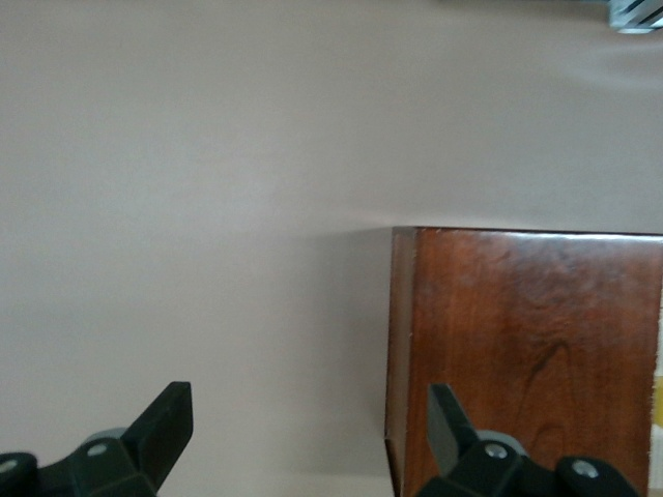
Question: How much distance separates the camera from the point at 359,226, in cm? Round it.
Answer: 63 centimeters

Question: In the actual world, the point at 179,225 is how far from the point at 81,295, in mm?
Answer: 203 millimeters

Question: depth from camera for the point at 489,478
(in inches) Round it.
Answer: 4 inches

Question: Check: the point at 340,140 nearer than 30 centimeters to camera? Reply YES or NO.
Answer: NO

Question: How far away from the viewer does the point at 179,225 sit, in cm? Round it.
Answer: 64 centimeters

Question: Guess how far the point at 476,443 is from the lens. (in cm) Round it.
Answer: 11 centimeters

